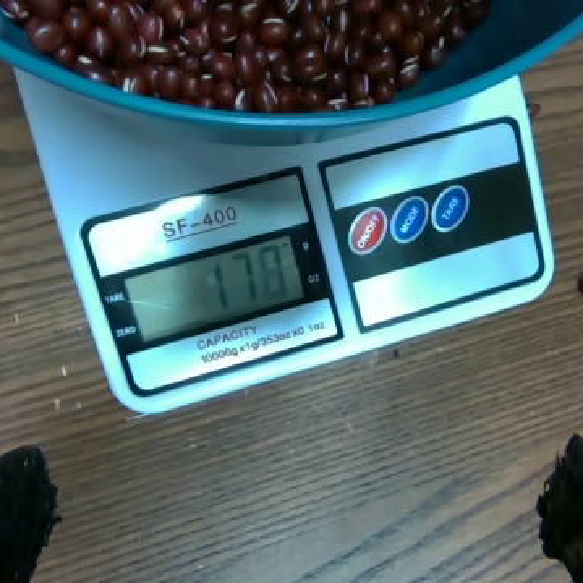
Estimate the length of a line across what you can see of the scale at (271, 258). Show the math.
Actual span ~ 15.1 cm
Opposite edges: (66, 248), (529, 118)
Span in the image = sqrt((529 - 66)**2 + (248 - 118)**2) = 481 px
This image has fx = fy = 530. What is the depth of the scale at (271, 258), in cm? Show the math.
Distance = focal length * actual span / span in the image = 530 * 15.1 / 481 = 16.6 cm
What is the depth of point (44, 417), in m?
0.171
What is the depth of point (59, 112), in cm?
15.0
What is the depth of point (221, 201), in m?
0.159
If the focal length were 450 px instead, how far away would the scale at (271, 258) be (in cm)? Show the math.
Distance = focal length * actual span / span in the image = 450 * 15.1 / 481 = 14.1 cm
